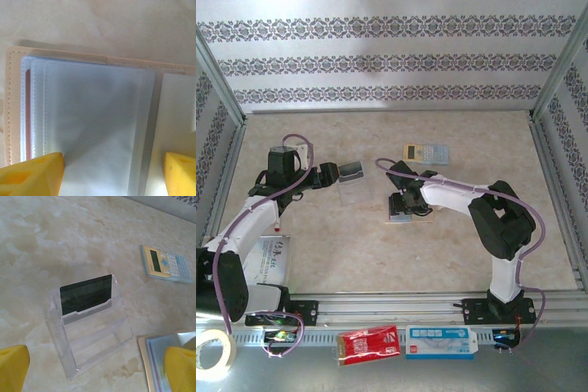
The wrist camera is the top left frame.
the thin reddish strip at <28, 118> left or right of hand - left
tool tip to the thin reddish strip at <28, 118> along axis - 12 mm
